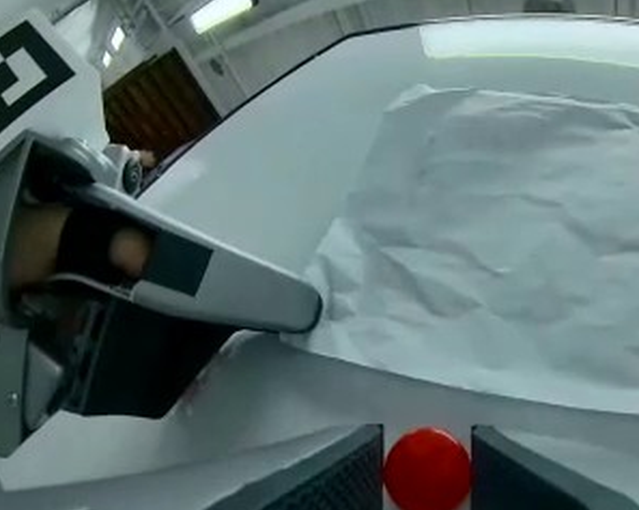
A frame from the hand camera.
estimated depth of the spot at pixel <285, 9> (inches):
85
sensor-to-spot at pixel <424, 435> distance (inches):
4
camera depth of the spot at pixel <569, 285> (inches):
4
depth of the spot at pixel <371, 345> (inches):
5
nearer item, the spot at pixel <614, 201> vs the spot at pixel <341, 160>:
spot at pixel <614, 201>
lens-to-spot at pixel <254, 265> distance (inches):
5
